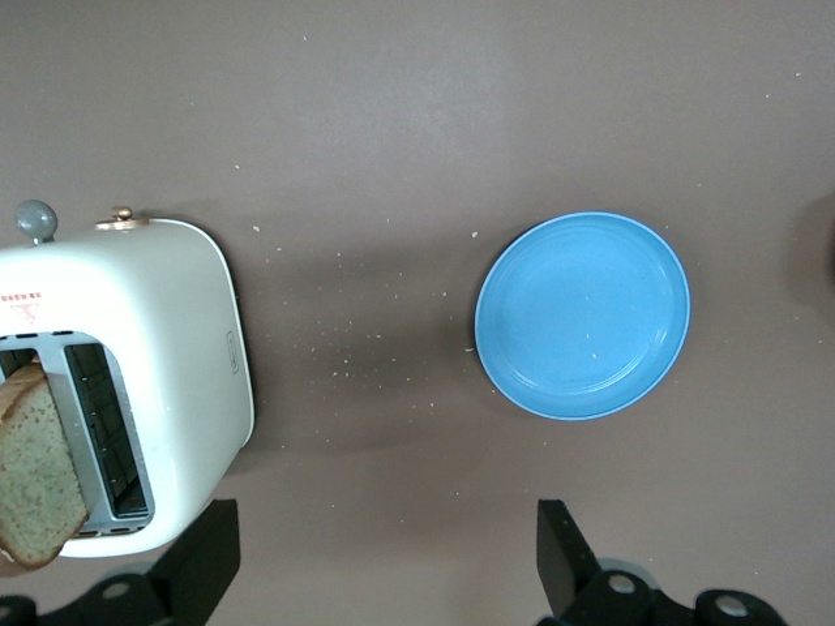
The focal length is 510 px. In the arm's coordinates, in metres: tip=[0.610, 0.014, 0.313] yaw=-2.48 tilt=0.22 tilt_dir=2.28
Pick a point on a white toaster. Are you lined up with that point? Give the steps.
White toaster: at (144, 391)
Where the gripper would land: (405, 280)
Offset right in the image ~ -0.168 m
Offset up in the image ~ -0.032 m
Image right, in the arm's axes = (cos(yaw), sin(yaw)) = (cos(-2.48), sin(-2.48)) = (-0.789, -0.614)
Image up, in the arm's axes = (-sin(yaw), cos(yaw)) = (0.614, -0.789)
Move = offset right * image right + offset up * image up = -0.168 * (-0.789, -0.614) + (-0.032) * (0.614, -0.789) = (0.113, 0.128) m
New position = tip + move = (0.610, 0.014) + (0.113, 0.128) = (0.723, 0.142) m
Length of the move = sqrt(0.113**2 + 0.128**2) = 0.171 m
Lined up (within 0.02 m)? 0.171 >= 0.02, so no
